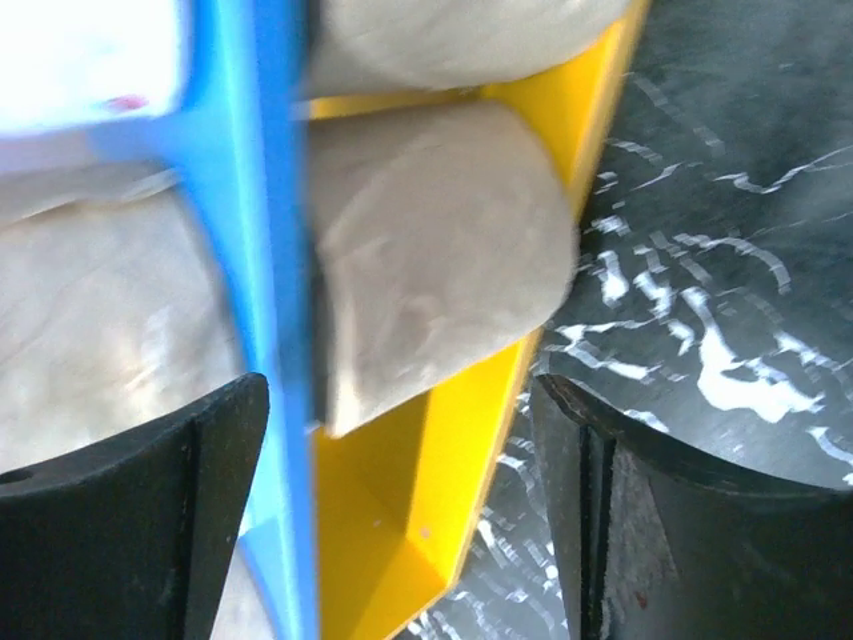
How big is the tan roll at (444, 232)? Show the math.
Real size ≈ 9.7 cm
Opposite edges: (435, 107), (455, 372)
Size in pixels = sqrt((455 - 435)^2 + (372 - 107)^2) = 266 px
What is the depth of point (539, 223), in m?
0.20
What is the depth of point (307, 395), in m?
0.17
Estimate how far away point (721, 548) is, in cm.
6.0
